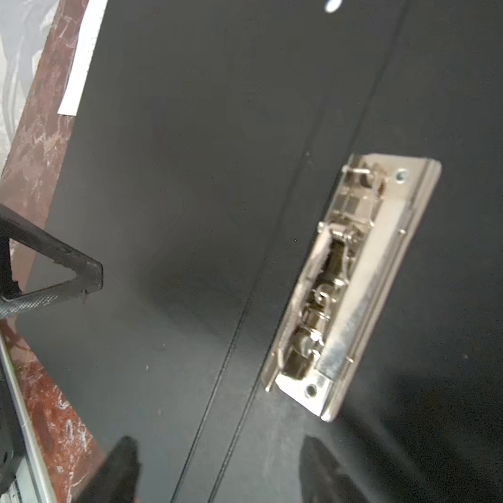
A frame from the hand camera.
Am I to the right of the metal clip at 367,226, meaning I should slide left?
no
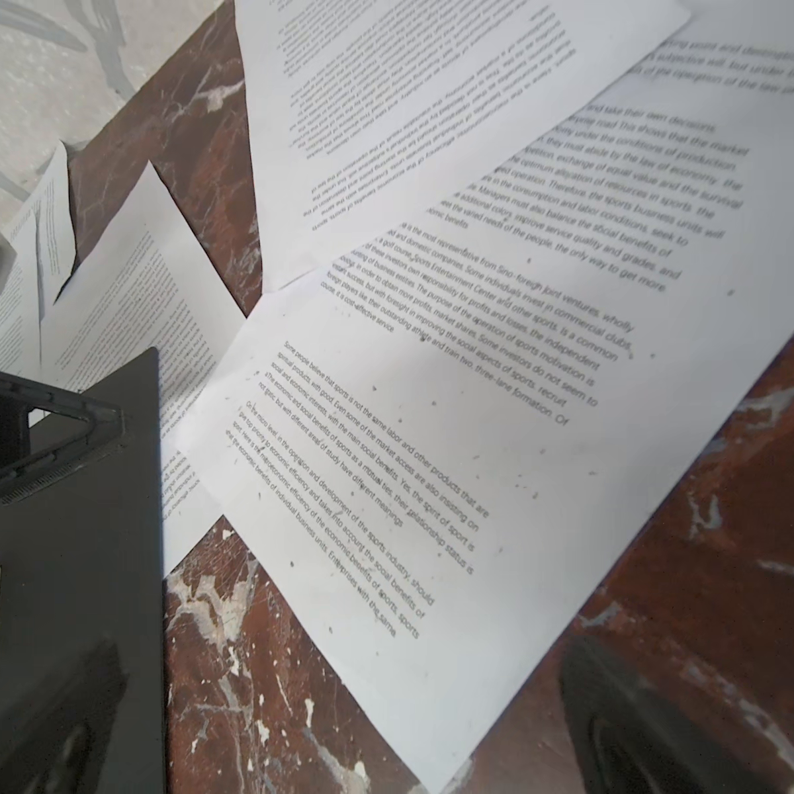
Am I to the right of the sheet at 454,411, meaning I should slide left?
no
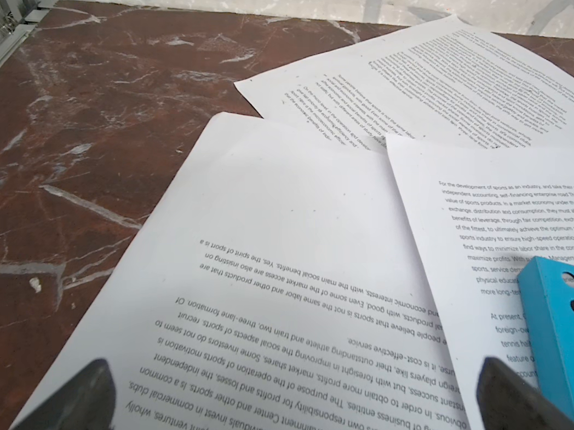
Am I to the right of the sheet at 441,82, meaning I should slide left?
no
